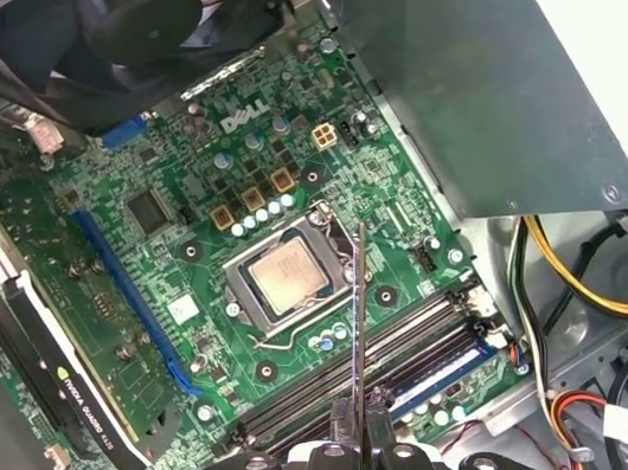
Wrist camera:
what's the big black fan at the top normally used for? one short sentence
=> It moves air to cool the computer's components.
How far does the camera sit from the motherboard at [196, 248]?
=> roughly 25.0 cm
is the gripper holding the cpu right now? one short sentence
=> No, the CPU is sitting in its socket on the board.
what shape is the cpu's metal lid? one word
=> Square
